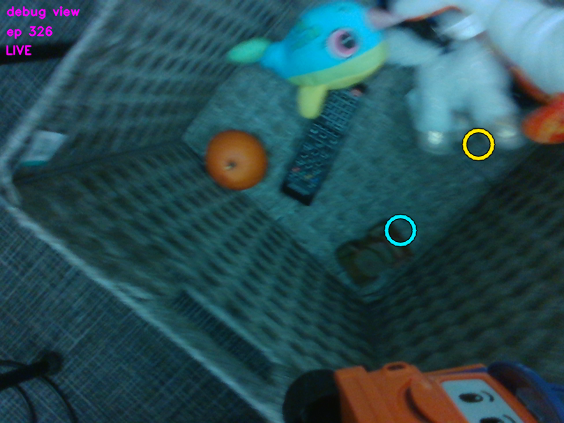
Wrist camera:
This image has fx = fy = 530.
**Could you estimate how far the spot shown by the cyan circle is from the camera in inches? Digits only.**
17.7

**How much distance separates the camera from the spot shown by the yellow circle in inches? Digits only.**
16.7

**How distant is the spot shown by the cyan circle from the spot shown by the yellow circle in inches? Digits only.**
3.6

